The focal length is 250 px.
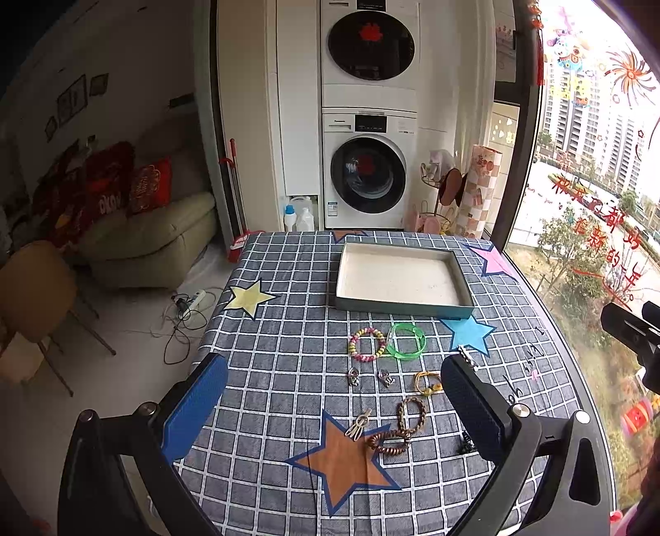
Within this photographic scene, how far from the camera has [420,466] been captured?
27.2 cm

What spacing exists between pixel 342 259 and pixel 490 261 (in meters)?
0.436

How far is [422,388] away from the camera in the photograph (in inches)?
14.57

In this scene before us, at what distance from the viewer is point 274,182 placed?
1.290 meters

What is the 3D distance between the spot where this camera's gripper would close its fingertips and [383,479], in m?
0.277

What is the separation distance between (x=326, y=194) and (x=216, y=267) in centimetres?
86.9

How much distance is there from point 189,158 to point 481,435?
180.3 centimetres

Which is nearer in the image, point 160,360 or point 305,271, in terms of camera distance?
point 305,271

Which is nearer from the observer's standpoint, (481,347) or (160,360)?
(481,347)

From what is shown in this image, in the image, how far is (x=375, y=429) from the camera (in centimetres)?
32.4

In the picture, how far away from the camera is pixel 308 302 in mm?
527

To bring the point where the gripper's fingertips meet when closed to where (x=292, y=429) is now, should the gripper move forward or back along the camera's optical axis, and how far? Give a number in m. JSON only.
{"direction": "forward", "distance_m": 0.196}

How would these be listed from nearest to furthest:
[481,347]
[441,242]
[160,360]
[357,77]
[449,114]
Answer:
[481,347]
[441,242]
[160,360]
[357,77]
[449,114]

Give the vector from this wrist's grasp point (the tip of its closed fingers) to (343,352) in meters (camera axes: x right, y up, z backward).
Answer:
(0.020, -0.089, -0.301)

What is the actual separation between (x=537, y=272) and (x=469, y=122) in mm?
960

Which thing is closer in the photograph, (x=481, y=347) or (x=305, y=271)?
(x=481, y=347)

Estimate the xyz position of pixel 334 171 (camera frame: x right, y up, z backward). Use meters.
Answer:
(0.011, 0.695, -1.504)

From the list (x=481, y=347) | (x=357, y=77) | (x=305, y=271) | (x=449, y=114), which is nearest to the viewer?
(x=481, y=347)

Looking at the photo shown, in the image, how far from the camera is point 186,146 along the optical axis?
1312 millimetres

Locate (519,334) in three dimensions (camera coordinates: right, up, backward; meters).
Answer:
(0.403, -0.114, -0.434)

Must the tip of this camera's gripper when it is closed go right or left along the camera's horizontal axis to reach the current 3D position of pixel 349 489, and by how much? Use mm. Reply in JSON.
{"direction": "right", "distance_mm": 22}

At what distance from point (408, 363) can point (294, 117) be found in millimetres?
1490

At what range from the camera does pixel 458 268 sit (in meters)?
0.563

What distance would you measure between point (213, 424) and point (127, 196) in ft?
5.946

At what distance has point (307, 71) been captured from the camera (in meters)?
1.104

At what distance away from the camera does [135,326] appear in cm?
113.1

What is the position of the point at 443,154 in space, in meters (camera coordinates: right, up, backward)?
(0.678, 0.778, -1.310)
